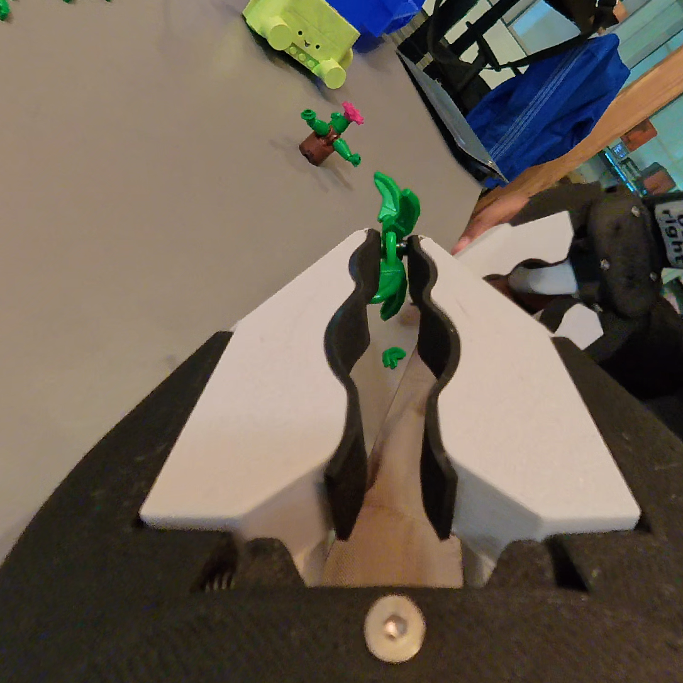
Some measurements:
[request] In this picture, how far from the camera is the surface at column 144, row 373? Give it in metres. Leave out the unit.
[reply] 0.149
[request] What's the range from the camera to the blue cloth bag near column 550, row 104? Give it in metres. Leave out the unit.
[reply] 1.771
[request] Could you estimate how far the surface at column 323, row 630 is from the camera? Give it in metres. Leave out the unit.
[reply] 0.054
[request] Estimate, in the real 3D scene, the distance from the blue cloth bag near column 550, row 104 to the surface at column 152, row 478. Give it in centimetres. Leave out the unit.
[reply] 211.4
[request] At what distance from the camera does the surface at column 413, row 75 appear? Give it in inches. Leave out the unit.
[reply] 22.8
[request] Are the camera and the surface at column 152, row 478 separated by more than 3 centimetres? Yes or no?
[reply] Yes
